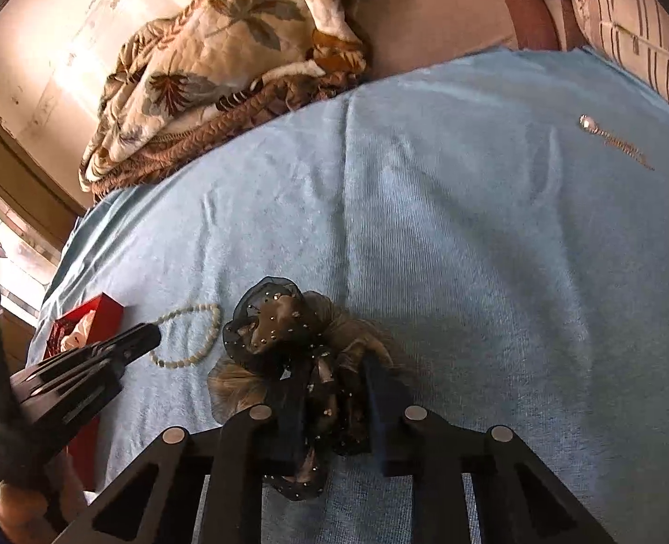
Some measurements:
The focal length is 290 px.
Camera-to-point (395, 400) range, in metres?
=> 0.083 metres
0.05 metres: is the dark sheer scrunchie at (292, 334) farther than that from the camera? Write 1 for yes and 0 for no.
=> 1
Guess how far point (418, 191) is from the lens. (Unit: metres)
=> 0.194 metres
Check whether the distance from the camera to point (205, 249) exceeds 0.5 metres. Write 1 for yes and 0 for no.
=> 0
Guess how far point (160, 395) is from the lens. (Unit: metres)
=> 0.187 metres
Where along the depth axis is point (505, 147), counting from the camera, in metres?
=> 0.182 metres
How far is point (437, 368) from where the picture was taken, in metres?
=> 0.128 metres
